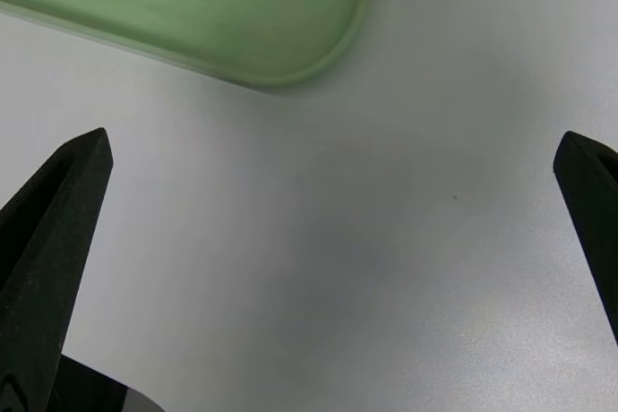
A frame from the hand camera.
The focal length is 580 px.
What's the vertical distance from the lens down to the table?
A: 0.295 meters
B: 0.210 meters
B
